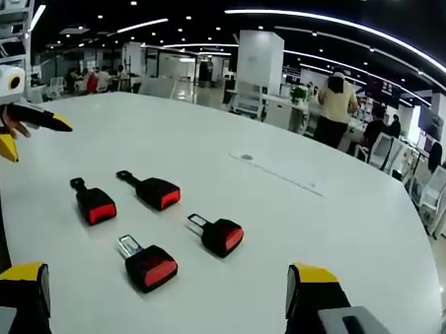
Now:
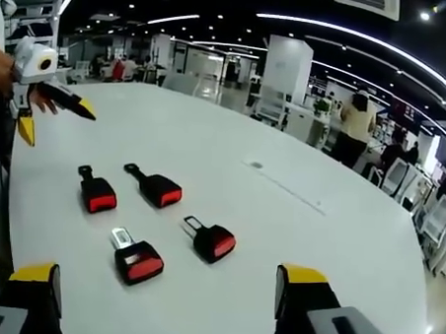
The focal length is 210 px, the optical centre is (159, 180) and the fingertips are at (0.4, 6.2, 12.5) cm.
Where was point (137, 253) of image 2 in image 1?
[149, 259]
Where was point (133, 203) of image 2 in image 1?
[133, 209]
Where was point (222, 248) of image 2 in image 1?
[231, 241]
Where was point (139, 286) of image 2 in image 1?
[156, 292]
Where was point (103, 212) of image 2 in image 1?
[104, 222]
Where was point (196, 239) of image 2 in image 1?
[204, 236]
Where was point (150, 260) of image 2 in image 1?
[163, 264]
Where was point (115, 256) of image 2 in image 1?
[126, 265]
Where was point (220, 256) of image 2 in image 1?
[231, 249]
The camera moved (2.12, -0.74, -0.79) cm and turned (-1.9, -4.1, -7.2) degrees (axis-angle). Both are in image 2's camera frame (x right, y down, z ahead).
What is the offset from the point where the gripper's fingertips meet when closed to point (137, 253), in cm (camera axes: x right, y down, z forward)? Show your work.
Match in image 1: (149, 259)
Lens distortion: small
Corrected for the turn = (149, 259) rotated by (1.9, 4.1, 7.2) degrees = (155, 250)
Shift in x = 155 - 137 = 18 px
Pixels from centre = 155 - 159 = -4 px
Depth = (focal length * move right - pixels from centre * move ahead) / shift = (210 * 2.12 - (-4) * (-0.79)) / 18 = (445.2 - 3.16) / 18 = 442.04 / 18 = 24.6 cm
Right of the camera: about -2.7 cm
Down from the camera: about 9.0 cm
Offset = (right, down, depth) - fingertips = (-2.7, 9.0, 24.6) - (0.4, 6.2, 12.5) = (-3.1, 2.8, 12.1) cm
Is that point where the fingertips would close? no
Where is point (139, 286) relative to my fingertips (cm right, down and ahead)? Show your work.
Match in image 1: (156, 292)
Lens distortion: large, but it mostly cancels out here
Corrected for the turn = (156, 292) rotated by (1.9, 4.1, 7.2) degrees = (158, 283)
Shift in x = 158 - 139 = 19 px
Pixels from centre = 158 - 159 = -1 px
Depth = (focal length * move right - pixels from centre * move ahead) / shift = (210 * 2.12 - (-1) * (-0.79)) / 19 = (445.2 - 0.79) / 19 = 444.41 / 19 = 23.4 cm
Right of the camera: about -2.5 cm
Down from the camera: about 13.0 cm
Offset = (right, down, depth) - fingertips = (-2.5, 13.0, 23.4) - (0.4, 6.2, 12.5) = (-2.9, 6.8, 10.9) cm
Is that point where the fingertips would close? no
